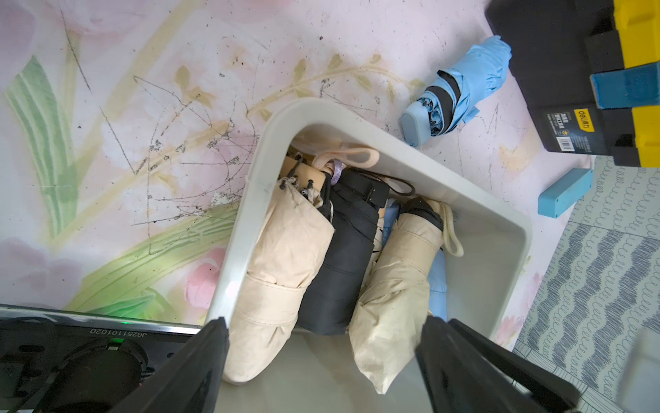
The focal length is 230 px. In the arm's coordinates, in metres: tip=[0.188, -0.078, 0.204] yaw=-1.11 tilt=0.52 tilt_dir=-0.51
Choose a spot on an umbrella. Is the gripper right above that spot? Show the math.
Umbrella: pixel (296, 233)
Going straight down, the gripper lands at: (280, 260)
Error right in the image ≈ 0.012 m
Error up in the image ≈ 0.019 m
Image right, in the arm's axes = (cos(yaw), sin(yaw)) = (cos(-1.11), sin(-1.11)) = (0.445, -0.896)
Image up, in the arm's axes = (-sin(yaw), cos(yaw)) = (0.896, 0.445)
Move = error right × image right + error up × image up = 0.012 × (0.445, -0.896) + 0.019 × (0.896, 0.445) = (0.022, -0.002) m
Target = tip + move = (0.188, -0.078) + (0.022, -0.002) = (0.210, -0.080) m
Distance to move = √(0.022² + (-0.002)²) = 0.022 m
Lined up (within 0.02 m)? 0.022 ≥ 0.02, so no
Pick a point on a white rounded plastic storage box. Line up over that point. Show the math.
White rounded plastic storage box: pixel (493, 230)
Going straight down, the gripper lands at: (280, 260)
Error right in the image ≈ 0.246 m
Error up in the image ≈ -0.012 m (measured in the arm's xy plane; from this camera angle, the point appears above the landing spot)
Image right, in the arm's axes = (cos(yaw), sin(yaw)) = (cos(-1.11), sin(-1.11)) = (0.445, -0.896)
Image up, in the arm's axes = (-sin(yaw), cos(yaw)) = (0.896, 0.445)
Move = error right × image right + error up × image up = 0.246 × (0.445, -0.896) + (-0.012) × (0.896, 0.445) = (0.099, -0.226) m
Target = tip + move = (0.188, -0.078) + (0.099, -0.226) = (0.287, -0.304) m
Distance to move = √(0.099² + (-0.226)²) = 0.247 m
Lined up already (within 0.02 m)? 0.247 ≥ 0.02, so no
